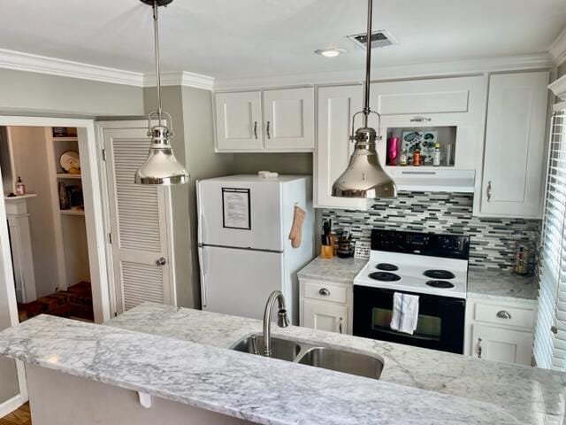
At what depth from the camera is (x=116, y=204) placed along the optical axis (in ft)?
11.5

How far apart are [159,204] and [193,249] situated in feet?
1.42

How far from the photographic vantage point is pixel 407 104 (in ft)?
9.35

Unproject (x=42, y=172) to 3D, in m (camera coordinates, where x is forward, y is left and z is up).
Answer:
(4.68, 2.62, 0.44)

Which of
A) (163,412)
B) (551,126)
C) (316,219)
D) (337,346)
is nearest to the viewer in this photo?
(163,412)

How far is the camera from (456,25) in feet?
6.18

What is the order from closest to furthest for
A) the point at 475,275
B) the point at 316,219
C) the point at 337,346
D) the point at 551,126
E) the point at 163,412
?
the point at 163,412
the point at 337,346
the point at 551,126
the point at 475,275
the point at 316,219

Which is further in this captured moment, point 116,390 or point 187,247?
point 187,247

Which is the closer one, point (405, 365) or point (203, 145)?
point (405, 365)

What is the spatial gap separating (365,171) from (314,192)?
1821 millimetres

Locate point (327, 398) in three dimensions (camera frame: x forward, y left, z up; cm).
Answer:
(111, -12, -48)

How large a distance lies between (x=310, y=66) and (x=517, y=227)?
178 centimetres

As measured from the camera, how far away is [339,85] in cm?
303

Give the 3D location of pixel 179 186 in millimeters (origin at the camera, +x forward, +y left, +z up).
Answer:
(3236, 779, 196)

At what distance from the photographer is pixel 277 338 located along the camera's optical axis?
2043mm

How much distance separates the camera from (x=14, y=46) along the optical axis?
2.24 m

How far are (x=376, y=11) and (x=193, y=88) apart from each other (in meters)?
1.84

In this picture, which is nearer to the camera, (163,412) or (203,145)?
(163,412)

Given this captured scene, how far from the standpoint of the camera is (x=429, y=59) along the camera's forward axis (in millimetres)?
2641

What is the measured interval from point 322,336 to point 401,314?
2.97 ft

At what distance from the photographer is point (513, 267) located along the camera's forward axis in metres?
2.99

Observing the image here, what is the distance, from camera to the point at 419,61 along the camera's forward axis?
2689mm

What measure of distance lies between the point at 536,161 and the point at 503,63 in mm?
626
